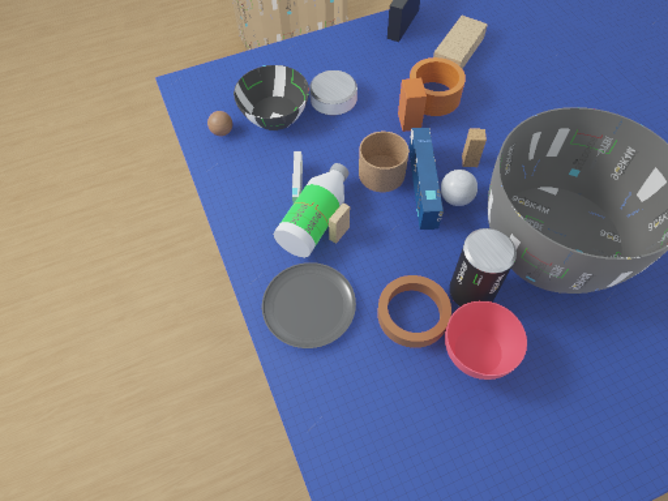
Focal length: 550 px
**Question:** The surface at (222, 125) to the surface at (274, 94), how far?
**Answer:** 13.0 centimetres

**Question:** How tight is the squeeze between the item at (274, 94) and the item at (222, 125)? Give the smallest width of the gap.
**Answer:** 2.1 centimetres

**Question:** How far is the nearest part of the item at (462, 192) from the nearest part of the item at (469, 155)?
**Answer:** 3.9 centimetres

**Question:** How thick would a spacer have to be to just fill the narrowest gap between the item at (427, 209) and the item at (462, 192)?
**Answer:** 0.8 centimetres

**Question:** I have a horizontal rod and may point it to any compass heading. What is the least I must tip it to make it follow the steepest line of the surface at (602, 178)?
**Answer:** 73°

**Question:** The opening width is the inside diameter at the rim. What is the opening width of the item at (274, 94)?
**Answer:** 12.6 centimetres

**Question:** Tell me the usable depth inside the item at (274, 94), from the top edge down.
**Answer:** 5.1 centimetres

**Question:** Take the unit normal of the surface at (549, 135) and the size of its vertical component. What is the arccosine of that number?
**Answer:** 86°

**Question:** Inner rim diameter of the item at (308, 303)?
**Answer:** 13.0 centimetres

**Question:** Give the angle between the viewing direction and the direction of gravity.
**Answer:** 31°

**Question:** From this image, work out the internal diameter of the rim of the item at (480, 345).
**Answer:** 10.0 centimetres

